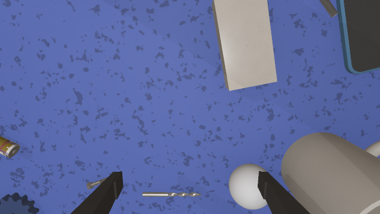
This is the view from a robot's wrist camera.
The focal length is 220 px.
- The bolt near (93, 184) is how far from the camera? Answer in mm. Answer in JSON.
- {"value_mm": 229}
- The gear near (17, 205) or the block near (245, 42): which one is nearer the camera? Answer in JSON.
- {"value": "block"}
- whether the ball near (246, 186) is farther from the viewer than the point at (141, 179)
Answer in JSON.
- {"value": false}
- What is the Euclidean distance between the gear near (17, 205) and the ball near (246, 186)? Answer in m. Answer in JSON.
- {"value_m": 0.237}
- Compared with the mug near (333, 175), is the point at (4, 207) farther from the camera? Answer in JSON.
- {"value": true}
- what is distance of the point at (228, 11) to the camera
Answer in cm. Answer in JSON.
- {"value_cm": 16.9}
